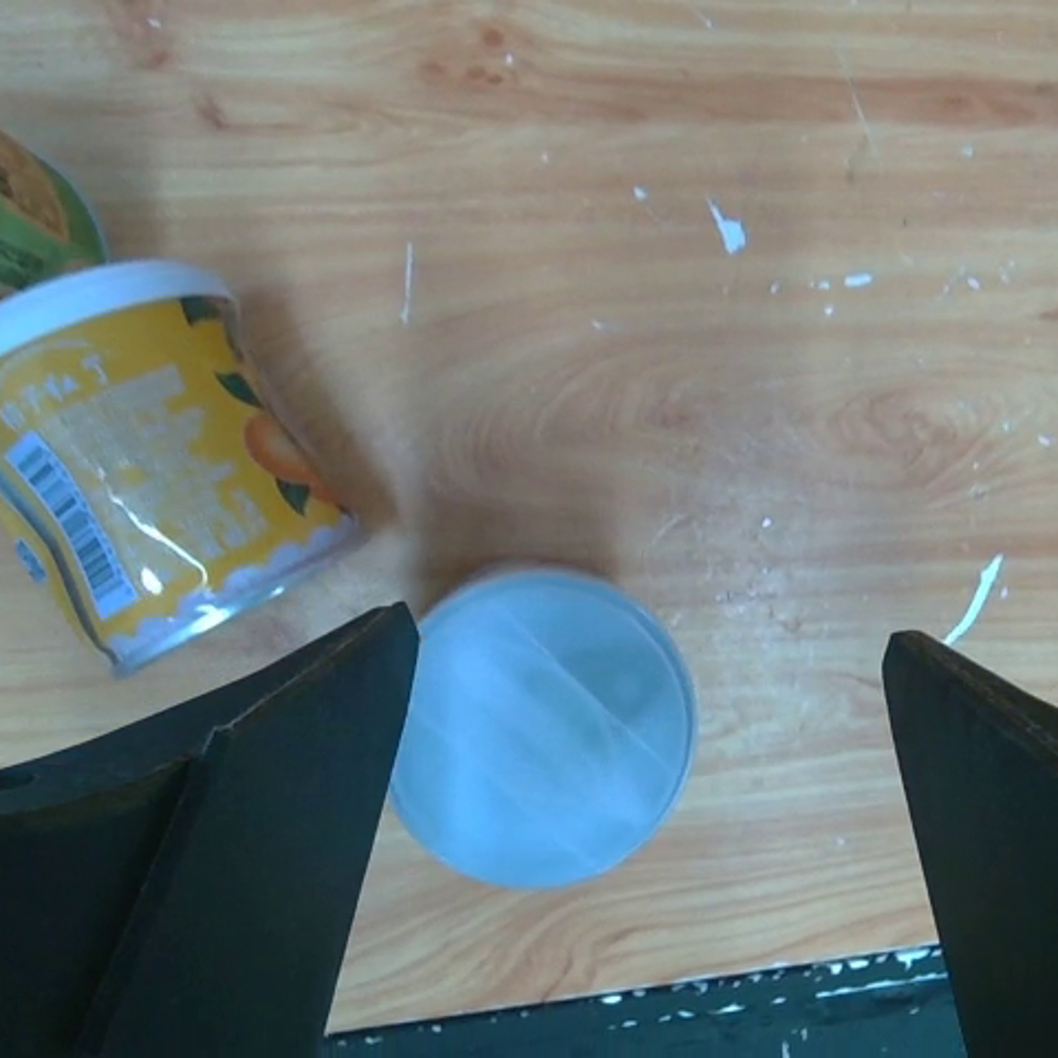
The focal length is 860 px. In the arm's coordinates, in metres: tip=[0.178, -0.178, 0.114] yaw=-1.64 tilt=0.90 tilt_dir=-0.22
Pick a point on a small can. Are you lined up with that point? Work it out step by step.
Small can: pixel (100, 397)
Where the gripper would land, going straight down: (617, 624)
Error right in the picture ≈ -0.103 m
Error up in the picture ≈ 0.043 m
Picture right, in the arm's axes = (cos(yaw), sin(yaw)) = (cos(-1.64), sin(-1.64)) = (-0.069, -0.998)
Picture up, in the arm's axes = (-sin(yaw), cos(yaw)) = (0.998, -0.069)
Move = error right × picture right + error up × picture up = -0.103 × (-0.069, -0.998) + 0.043 × (0.998, -0.069) = (0.050, 0.100) m
New position = tip + move = (0.178, -0.178) + (0.050, 0.100) = (0.228, -0.078) m
Length of the move = √(0.050² + 0.100²) = 0.112 m
Lined up (within 0.02 m)? 0.112 ≥ 0.02, so no
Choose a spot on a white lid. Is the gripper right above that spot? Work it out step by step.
White lid: pixel (60, 303)
Where the gripper would land, going straight down: (617, 624)
Error right in the picture ≈ -0.112 m
Error up in the picture ≈ 0.061 m
Picture right, in the arm's axes = (cos(yaw), sin(yaw)) = (cos(-1.64), sin(-1.64)) = (-0.069, -0.998)
Picture up, in the arm's axes = (-sin(yaw), cos(yaw)) = (0.998, -0.069)
Move = error right × picture right + error up × picture up = -0.112 × (-0.069, -0.998) + 0.061 × (0.998, -0.069) = (0.069, 0.108) m
New position = tip + move = (0.178, -0.178) + (0.069, 0.108) = (0.247, -0.070) m
Length of the move = √(0.069² + 0.108²) = 0.128 m
Lined up (within 0.02 m)? 0.128 ≥ 0.02, so no
